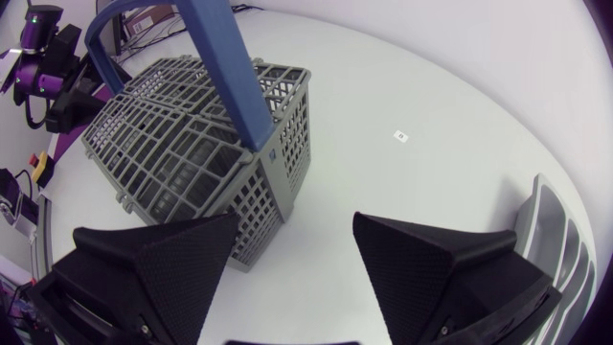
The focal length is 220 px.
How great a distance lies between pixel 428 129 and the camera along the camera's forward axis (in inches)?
10.54

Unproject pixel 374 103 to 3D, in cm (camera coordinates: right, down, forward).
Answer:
(11.4, -8.6, 30.5)

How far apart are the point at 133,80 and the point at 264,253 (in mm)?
253

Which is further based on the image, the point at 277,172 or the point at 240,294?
the point at 240,294

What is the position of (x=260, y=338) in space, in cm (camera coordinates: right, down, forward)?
(-3.4, 15.9, 14.6)

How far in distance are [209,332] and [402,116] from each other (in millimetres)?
357

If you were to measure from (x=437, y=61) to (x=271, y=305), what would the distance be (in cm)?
53.4

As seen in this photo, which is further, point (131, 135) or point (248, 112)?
point (131, 135)

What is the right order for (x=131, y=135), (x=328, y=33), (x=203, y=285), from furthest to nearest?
(x=328, y=33), (x=131, y=135), (x=203, y=285)

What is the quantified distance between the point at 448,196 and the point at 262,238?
0.209 meters

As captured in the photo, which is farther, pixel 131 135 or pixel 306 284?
pixel 306 284

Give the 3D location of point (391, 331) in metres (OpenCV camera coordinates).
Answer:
(0.039, 0.070, 0.063)

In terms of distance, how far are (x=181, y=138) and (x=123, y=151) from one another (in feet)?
0.177

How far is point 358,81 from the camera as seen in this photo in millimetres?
340

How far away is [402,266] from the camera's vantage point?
0.207ft

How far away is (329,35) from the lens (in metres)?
0.462

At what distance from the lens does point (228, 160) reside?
0.123 metres

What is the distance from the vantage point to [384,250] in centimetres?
7.6

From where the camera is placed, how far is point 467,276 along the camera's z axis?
3.5 centimetres

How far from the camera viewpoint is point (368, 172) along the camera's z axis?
23.8cm

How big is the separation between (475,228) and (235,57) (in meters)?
0.277

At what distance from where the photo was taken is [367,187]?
0.228 m

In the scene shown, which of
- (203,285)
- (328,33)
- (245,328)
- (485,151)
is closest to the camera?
(203,285)
